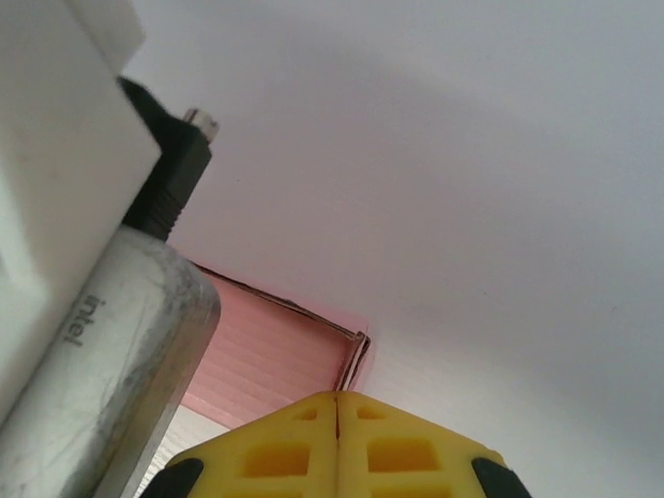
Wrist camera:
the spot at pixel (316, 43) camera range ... 267 millimeters
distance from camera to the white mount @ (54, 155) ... 40 millimeters
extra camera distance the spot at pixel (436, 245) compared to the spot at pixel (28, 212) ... 183 millimeters
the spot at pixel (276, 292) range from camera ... 225 millimeters
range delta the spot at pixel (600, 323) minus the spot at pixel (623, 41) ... -40 millimeters
